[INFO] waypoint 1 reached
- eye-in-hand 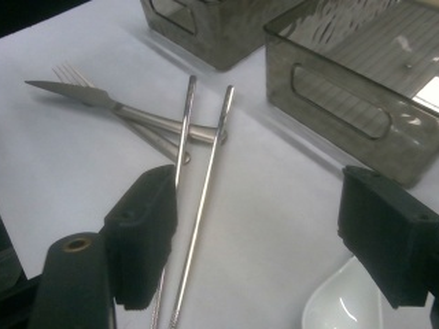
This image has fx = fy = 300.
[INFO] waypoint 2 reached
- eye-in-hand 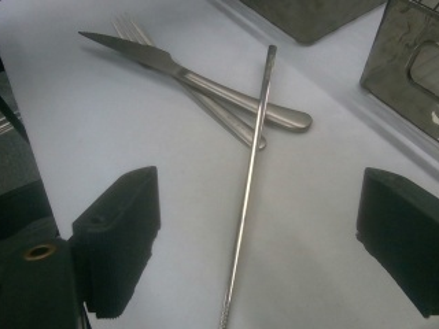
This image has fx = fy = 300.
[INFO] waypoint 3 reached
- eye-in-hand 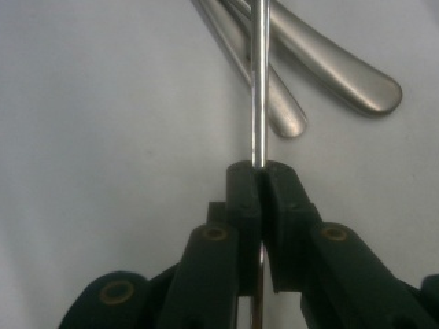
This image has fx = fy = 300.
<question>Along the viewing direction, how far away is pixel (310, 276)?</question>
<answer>~6.8 centimetres</answer>
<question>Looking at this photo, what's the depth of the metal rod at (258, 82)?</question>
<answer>~11.5 centimetres</answer>
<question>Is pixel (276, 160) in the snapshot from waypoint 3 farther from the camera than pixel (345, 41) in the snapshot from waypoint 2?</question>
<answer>no</answer>
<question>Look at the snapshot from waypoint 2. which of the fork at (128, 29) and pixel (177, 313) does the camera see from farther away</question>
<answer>the fork at (128, 29)</answer>
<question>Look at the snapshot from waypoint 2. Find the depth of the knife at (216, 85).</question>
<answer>~23.9 centimetres</answer>
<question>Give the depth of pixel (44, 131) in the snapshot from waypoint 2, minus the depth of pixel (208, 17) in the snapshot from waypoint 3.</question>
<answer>12.1 centimetres</answer>
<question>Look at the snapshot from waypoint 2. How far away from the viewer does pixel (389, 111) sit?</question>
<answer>~22.0 centimetres</answer>
